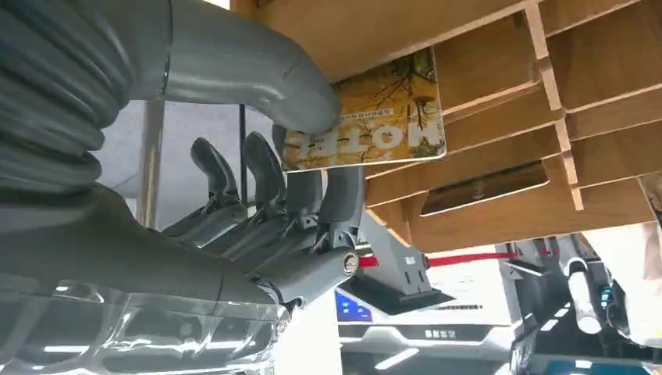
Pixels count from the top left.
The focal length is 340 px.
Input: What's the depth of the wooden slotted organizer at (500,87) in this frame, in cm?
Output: 12.2 centimetres
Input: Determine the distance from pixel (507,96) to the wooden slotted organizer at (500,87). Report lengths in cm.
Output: 2.0 centimetres
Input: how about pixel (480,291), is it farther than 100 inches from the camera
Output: yep
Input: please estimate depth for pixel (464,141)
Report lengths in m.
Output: 0.149 metres
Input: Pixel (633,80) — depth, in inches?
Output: 4.6 inches
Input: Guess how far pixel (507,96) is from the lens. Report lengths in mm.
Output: 138 millimetres
